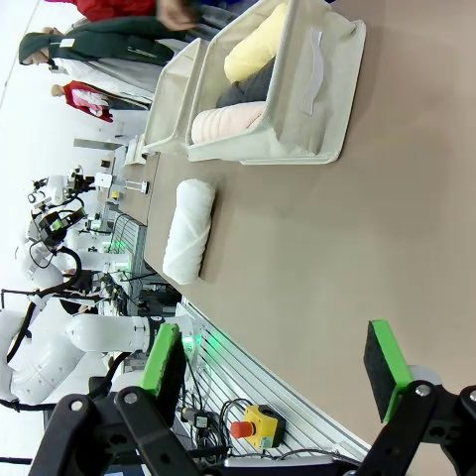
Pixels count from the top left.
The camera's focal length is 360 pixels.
1. Quick question, how long is the white towel at (x=189, y=230)? In cm, please. Just the number.
22.0
2. Find the true width of the white towel at (x=189, y=230). In cm, please. Just the number.
8.4
3. Depth-wise, the white towel at (x=189, y=230) or the pale yellow towel at (x=255, y=45): which comes first?
pale yellow towel
4. Estimate the camera's range to the cream-pink towel at (x=224, y=124). In cm, please. Just the number.
50.1
